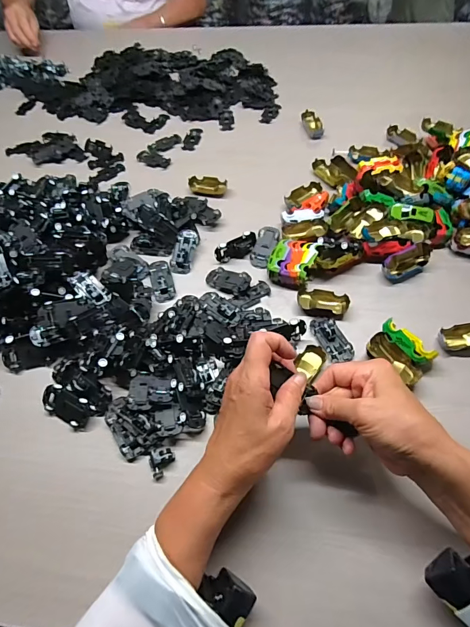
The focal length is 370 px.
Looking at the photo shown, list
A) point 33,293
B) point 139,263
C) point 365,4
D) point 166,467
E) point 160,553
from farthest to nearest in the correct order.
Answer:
point 365,4 → point 139,263 → point 33,293 → point 166,467 → point 160,553

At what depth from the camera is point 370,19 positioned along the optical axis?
1.80m

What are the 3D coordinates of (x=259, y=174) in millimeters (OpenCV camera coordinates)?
(43, -242, 640)

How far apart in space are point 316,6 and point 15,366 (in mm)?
2234

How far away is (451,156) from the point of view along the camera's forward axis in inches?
21.95

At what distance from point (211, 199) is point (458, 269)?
1.237 ft

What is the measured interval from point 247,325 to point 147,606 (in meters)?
0.28

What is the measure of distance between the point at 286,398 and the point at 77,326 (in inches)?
10.70

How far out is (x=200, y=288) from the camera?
513 mm

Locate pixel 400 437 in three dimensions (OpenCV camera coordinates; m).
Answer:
(0.128, 0.096, 0.284)

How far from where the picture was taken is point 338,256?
49.9 centimetres

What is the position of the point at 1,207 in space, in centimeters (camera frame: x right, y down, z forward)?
(-35.5, -16.0, 55.8)

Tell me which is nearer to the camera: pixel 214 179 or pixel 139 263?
pixel 139 263

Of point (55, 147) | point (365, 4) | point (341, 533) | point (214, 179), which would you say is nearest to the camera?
point (341, 533)

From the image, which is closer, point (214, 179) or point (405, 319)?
point (405, 319)

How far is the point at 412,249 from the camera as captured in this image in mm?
499

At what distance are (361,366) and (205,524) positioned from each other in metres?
0.19

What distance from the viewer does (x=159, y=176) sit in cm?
64.7

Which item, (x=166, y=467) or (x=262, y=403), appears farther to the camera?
(x=166, y=467)

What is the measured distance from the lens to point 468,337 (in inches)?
17.50

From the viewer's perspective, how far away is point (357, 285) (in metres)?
0.50

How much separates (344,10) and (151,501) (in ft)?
7.53

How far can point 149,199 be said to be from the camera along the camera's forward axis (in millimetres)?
585
